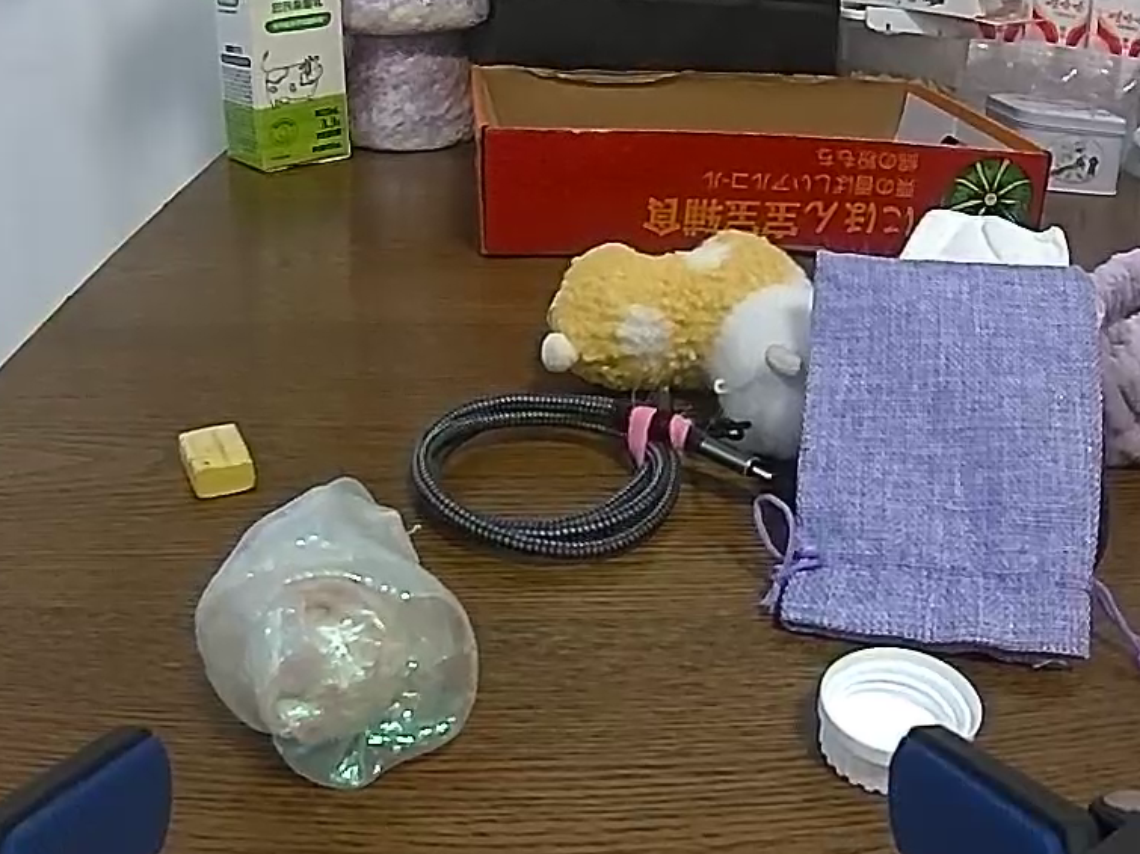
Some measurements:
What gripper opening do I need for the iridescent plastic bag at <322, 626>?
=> 5.6 centimeters
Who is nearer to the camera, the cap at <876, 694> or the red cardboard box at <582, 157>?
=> the cap
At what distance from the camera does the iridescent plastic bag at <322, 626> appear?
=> 24.1 centimeters
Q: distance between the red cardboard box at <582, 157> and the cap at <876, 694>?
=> 38.0 centimeters
